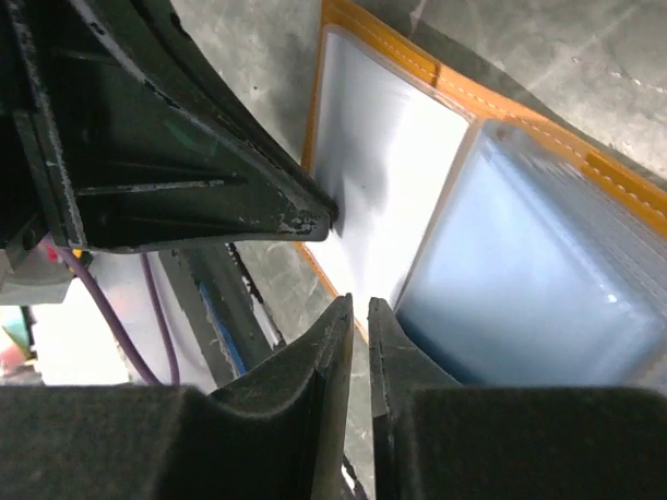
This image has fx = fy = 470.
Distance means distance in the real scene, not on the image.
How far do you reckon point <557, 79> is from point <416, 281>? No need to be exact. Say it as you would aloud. Six centimetres.
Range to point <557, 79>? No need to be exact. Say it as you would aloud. Ten centimetres.
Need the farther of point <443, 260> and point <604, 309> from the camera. Point <443, 260>.
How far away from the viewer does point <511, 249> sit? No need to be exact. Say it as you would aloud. Nine centimetres.
